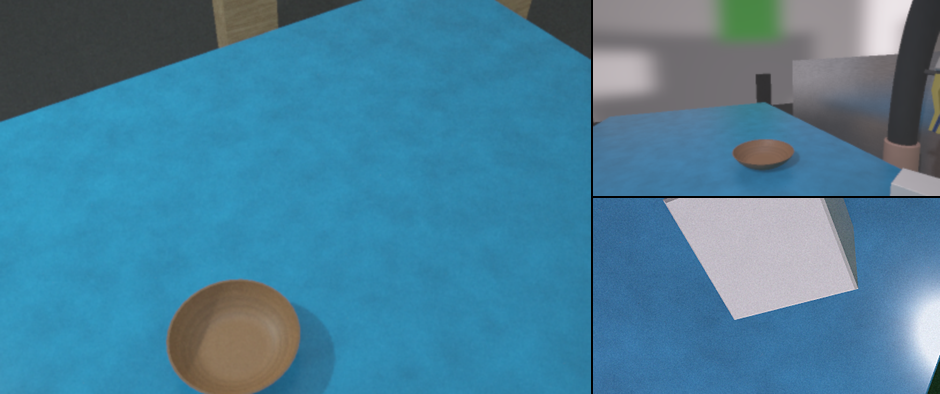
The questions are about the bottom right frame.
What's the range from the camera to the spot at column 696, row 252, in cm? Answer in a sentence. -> The range from the camera to the spot at column 696, row 252 is 17.9 cm.
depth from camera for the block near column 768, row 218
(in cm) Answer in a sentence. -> The camera sees the block near column 768, row 218 at a depth of 16.4 cm.
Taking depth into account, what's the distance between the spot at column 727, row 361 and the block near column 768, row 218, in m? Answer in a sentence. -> The real-world distance between the spot at column 727, row 361 and the block near column 768, row 218 is approximately 0.167 m.
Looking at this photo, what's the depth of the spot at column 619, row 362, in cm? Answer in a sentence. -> The camera is separated from the spot at column 619, row 362 by 32.7 cm.
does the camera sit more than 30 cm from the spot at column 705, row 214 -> No.
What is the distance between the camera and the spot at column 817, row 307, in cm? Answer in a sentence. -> Along the camera's viewing axis, the spot at column 817, row 307 is 26.6 cm out.
